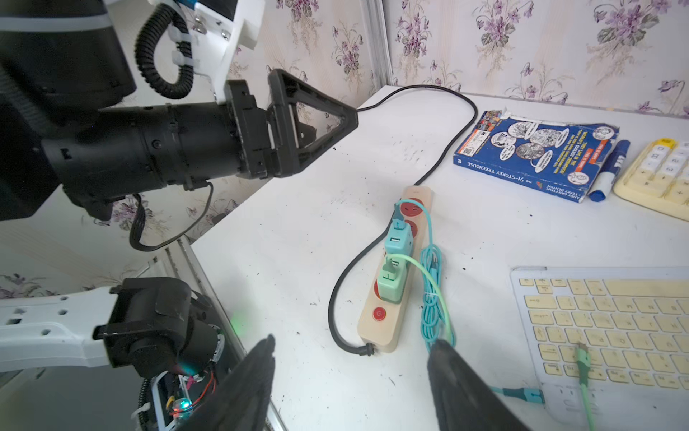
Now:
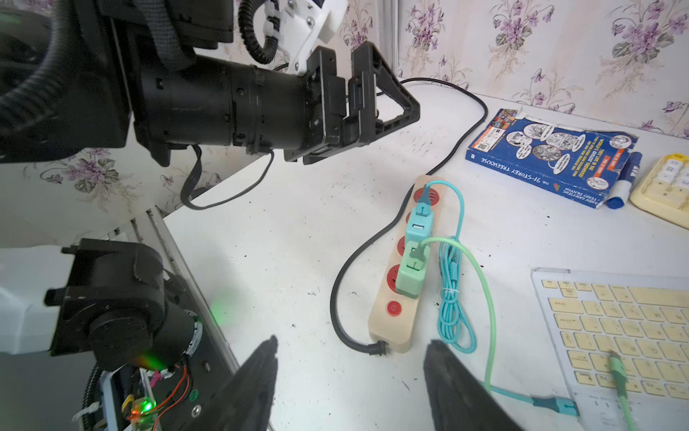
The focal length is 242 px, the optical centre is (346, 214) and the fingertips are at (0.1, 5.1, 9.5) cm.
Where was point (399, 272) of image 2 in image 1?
[378, 283]
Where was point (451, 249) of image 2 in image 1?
[430, 257]
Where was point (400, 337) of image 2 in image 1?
[385, 339]
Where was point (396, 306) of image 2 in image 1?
[381, 312]
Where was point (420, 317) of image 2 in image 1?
[406, 320]
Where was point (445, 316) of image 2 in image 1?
[426, 318]
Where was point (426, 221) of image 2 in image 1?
[402, 234]
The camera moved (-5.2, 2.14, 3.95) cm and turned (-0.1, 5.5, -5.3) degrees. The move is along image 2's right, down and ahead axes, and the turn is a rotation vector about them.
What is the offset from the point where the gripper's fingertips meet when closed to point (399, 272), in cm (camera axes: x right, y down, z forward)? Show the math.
In image 1: (378, 283)
Lens distortion: small
Without the rotation = (378, 283) rotated by (0.1, -5.5, 5.3) degrees = (348, 284)
Shift in x = 348 - 399 = -51 px
Pixels from centre = 348 - 346 = 2 px
Depth = (focal length * move right - pixels from centre * move ahead) / shift = (242 * (-5.2) - 2 * 3.95) / (-51) = (-1258.4 - 7.9) / (-51) = -1266.3 / (-51) = 24.8 cm
Right of the camera ≈ 5.5 cm
Down from the camera ≈ 5.6 cm
From the fingertips = (right, down, depth) - fingertips = (5.5, 5.6, 24.8) - (0.1, 5.1, 9.5) = (5.4, 0.5, 15.3) cm
Between the fingers? no
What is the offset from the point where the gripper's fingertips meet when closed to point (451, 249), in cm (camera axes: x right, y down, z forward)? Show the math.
In image 1: (430, 257)
Lens distortion: small
Without the rotation = (430, 257) rotated by (0.1, -5.5, 5.3) degrees = (401, 262)
Shift in x = 401 - 451 = -50 px
Pixels from centre = 401 - 346 = 55 px
Depth = (focal length * move right - pixels from centre * move ahead) / shift = (242 * (-5.2) - 55 * 3.95) / (-50) = (-1258.4 - 217.25) / (-50) = -1475.65 / (-50) = 29.5 cm
Right of the camera ≈ 12.8 cm
Down from the camera ≈ 4.0 cm
From the fingertips = (right, down, depth) - fingertips = (12.8, 4.0, 29.5) - (0.1, 5.1, 9.5) = (12.7, -1.1, 20.0) cm
Between the fingers? no
